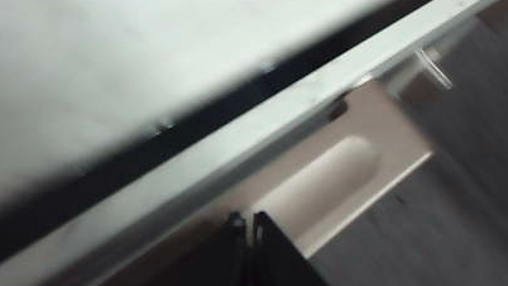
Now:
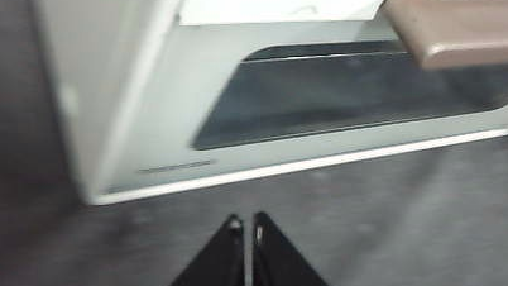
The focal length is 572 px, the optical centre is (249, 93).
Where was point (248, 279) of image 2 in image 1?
on the gripper
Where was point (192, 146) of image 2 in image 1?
out of view
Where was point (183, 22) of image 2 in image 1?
out of view
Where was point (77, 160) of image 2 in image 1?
out of view
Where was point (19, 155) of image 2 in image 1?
out of view
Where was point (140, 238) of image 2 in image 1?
out of view
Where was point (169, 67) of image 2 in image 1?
out of view
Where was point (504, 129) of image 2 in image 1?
hidden
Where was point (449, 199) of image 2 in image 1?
hidden
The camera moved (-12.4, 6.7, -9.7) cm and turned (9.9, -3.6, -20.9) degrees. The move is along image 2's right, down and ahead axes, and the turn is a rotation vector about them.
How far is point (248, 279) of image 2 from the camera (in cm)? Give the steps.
In image 1: it moves with the camera, so can't triangulate
Depth ≈ 20.1 cm
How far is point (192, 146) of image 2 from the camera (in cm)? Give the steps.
In image 1: out of view, so can't triangulate
Depth ≈ 27.2 cm
